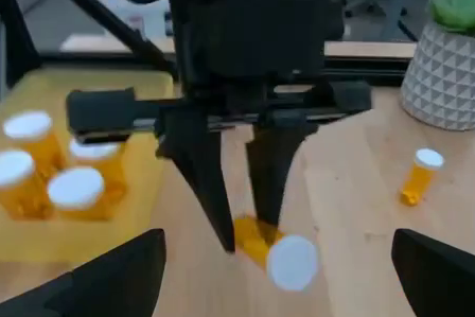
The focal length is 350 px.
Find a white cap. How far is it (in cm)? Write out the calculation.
Position in the image: (292, 256)
Edge pixels: (292, 235), (292, 289)
Span in the image = 289 - 235 = 54 px
Real span: about 2.6 cm
Depth = focal length * real span / span in the image = 350 * 2.6 / 54 = 16.9 cm
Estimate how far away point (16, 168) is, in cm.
30.6
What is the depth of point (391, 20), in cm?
299.8
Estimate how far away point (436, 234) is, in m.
0.35
